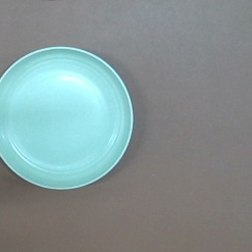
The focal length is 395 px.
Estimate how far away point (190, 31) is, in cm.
53.7
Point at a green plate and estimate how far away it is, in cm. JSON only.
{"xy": [59, 117], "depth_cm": 55.8}
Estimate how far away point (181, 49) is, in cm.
54.3
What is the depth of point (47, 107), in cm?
55.5
